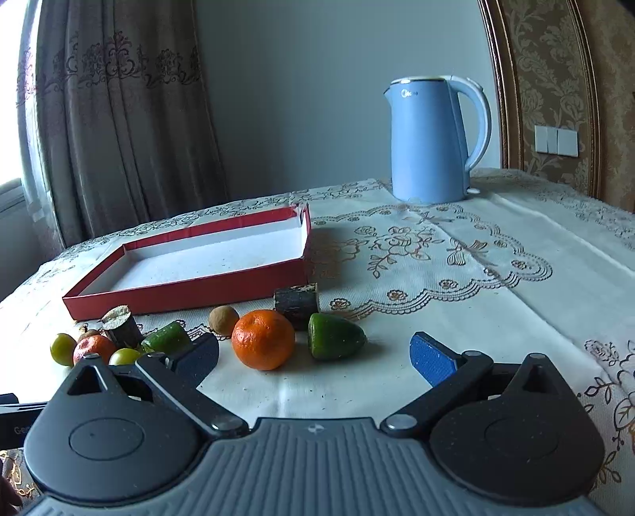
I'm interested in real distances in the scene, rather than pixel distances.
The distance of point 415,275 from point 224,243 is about 0.28 metres.
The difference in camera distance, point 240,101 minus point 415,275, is 0.90 metres.
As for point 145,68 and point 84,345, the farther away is point 145,68.
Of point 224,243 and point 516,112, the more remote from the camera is point 516,112.
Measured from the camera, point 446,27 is 0.71 metres away.
